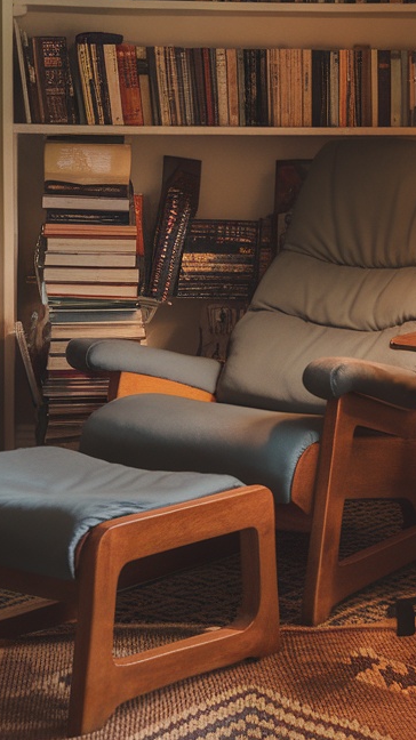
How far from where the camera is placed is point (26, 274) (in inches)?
148

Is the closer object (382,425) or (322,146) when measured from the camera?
(382,425)

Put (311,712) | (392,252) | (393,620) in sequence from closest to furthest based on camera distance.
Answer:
(311,712) → (393,620) → (392,252)

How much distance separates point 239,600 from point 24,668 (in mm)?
590

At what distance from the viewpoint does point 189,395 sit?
3135mm

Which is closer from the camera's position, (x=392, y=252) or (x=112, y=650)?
(x=112, y=650)

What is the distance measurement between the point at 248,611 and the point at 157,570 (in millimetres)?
527

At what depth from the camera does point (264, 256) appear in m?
3.71

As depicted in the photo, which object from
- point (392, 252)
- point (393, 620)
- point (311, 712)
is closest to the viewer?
point (311, 712)

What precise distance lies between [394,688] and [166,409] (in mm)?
796

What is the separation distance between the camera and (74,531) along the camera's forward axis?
206 centimetres

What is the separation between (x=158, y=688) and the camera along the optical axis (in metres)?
2.28

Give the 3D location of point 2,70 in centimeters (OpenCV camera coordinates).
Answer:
(-56, -82, 346)

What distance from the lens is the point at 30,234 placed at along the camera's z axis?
377 centimetres

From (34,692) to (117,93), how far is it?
1.82 metres

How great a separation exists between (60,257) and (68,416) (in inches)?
16.9

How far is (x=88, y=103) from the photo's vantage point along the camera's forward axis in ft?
11.6

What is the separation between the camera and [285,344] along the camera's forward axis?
3225 millimetres

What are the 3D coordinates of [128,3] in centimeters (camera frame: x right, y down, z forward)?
(-22, -101, 346)

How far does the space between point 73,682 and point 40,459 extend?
1.69 ft

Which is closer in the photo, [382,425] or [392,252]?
[382,425]

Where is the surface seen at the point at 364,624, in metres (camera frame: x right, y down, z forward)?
(0.32, 0.51, 2.66)

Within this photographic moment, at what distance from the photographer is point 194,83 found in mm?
3559
